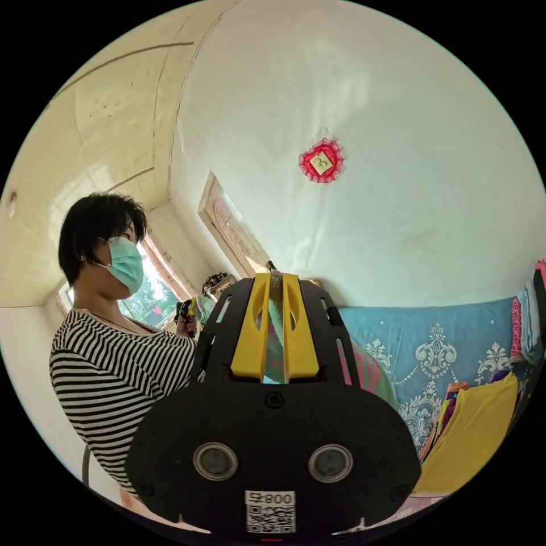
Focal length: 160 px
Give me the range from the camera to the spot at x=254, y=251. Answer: Depth: 204.4 cm.
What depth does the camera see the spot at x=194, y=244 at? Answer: The camera is 343.4 cm from the spot at x=194, y=244.
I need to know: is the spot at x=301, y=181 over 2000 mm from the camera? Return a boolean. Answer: false
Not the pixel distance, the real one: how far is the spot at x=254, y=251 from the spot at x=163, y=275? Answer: Approximately 264.3 cm.
